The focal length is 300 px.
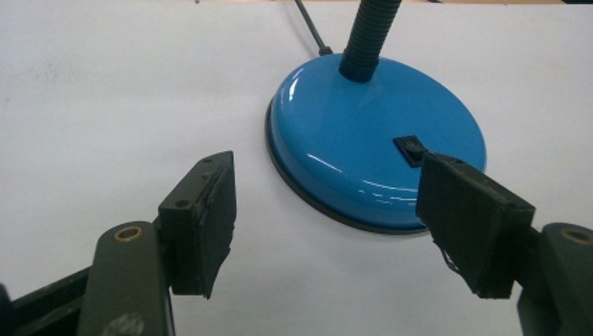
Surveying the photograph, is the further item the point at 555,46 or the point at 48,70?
the point at 555,46

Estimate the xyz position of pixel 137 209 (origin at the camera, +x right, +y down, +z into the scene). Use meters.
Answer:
(-0.079, 0.020, 0.151)

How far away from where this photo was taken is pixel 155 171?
0.17 metres

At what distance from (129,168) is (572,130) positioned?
337mm

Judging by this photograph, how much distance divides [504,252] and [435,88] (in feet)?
0.55

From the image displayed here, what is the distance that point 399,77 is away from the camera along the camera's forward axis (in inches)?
8.50

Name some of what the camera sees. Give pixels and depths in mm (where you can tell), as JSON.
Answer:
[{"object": "black rocker switch", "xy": [410, 149], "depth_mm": 169}, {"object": "cord", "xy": [311, 28]}]

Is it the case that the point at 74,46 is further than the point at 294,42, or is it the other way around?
the point at 294,42

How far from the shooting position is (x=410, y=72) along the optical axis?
22.3cm

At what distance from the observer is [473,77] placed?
0.28 meters

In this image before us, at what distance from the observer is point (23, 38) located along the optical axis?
0.726 feet

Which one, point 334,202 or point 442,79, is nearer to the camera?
point 334,202

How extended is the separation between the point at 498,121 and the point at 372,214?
6.53 inches

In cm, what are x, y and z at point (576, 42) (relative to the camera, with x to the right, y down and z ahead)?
(34.3, -15.4, 37.0)

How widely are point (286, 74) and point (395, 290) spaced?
0.567ft

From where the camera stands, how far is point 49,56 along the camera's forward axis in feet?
0.70

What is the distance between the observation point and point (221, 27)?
0.891 ft

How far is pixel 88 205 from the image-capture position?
0.15m
